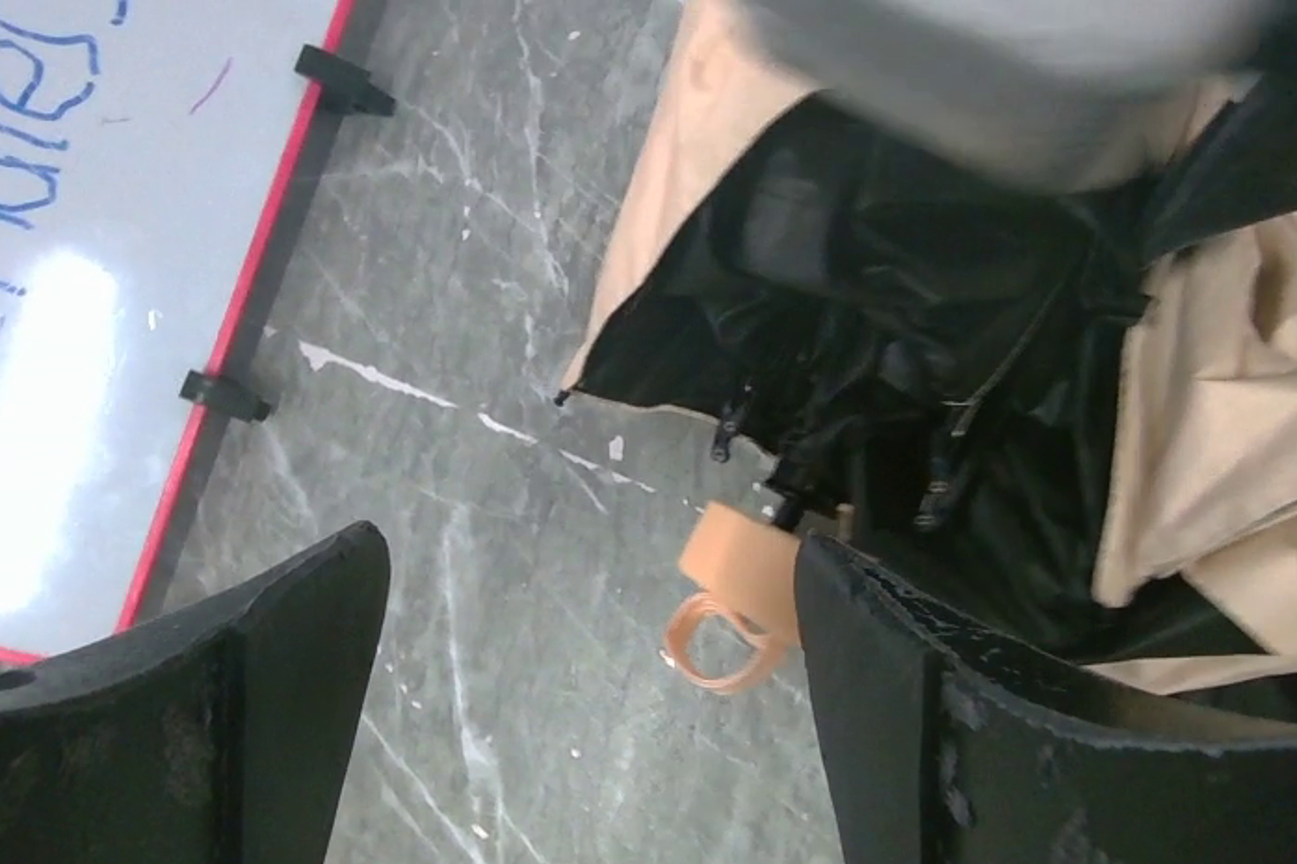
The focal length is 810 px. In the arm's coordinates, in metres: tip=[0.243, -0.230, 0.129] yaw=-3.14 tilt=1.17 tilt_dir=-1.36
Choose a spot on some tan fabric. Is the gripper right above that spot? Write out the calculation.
Tan fabric: at (1262, 465)
Spot straight below the gripper: (768, 586)
Offset right in the picture ≈ 0.115 m
Offset up in the picture ≈ 0.017 m
Picture right, in the arm's axes = (cos(yaw), sin(yaw)) = (cos(-3.14), sin(-3.14)) = (-1.000, -0.002)
Picture up, in the arm's axes = (-sin(yaw), cos(yaw)) = (0.002, -1.000)
Move = offset right * picture right + offset up * picture up = 0.115 * (-1.000, -0.002) + 0.017 * (0.002, -1.000) = (-0.115, -0.017) m
Target = tip + move = (0.243, -0.230) + (-0.115, -0.017) = (0.128, -0.247) m
Length of the move = sqrt((-0.115)^2 + (-0.017)^2) = 0.116 m
Lined up (within 0.02 m)? 0.116 >= 0.02, so no
